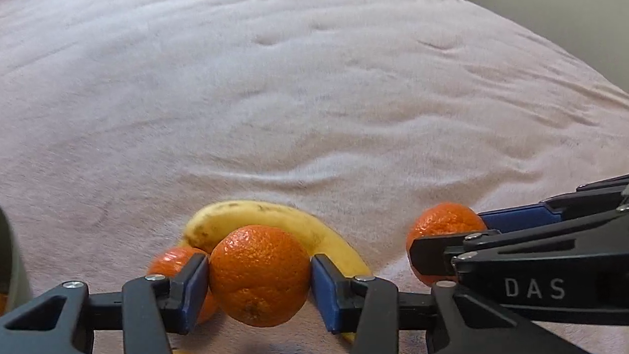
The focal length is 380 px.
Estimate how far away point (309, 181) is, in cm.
30.0
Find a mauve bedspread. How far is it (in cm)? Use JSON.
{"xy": [109, 99], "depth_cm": 40.3}
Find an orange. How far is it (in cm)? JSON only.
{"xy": [259, 280], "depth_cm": 14.3}
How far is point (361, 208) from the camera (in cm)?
27.8
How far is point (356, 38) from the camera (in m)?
0.523
